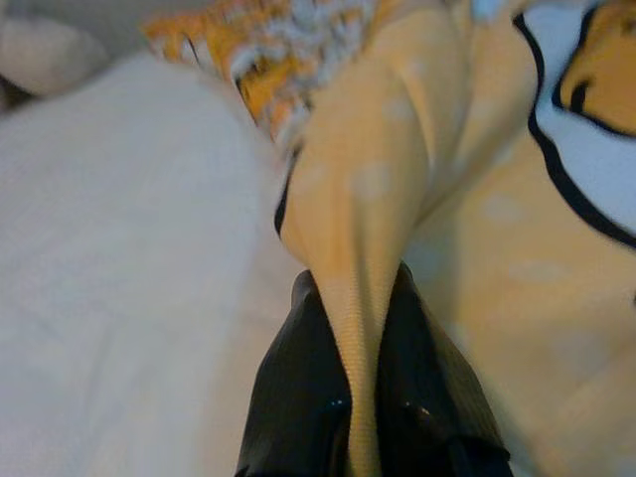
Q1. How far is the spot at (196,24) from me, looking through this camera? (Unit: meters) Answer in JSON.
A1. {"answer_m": 0.868}

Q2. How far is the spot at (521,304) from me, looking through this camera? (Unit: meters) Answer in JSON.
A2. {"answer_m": 0.092}

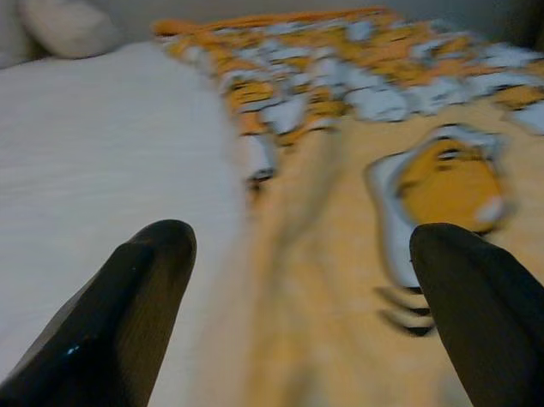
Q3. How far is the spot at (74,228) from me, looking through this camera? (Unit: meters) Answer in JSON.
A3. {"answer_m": 0.386}

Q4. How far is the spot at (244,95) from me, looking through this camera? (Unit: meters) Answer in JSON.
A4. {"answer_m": 0.550}

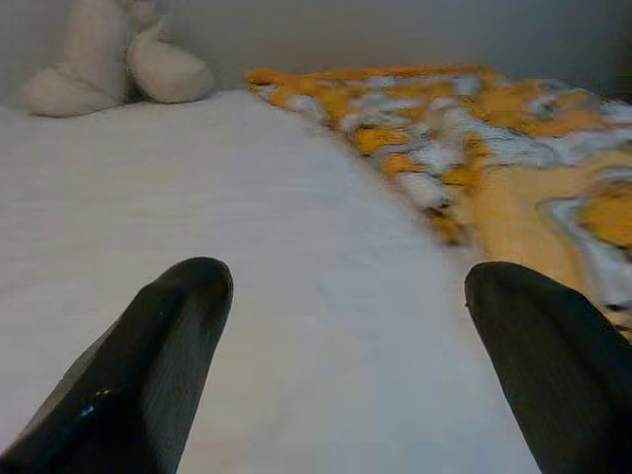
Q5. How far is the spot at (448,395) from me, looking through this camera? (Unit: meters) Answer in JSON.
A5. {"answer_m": 0.288}

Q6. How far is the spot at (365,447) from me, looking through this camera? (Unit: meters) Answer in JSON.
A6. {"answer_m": 0.264}

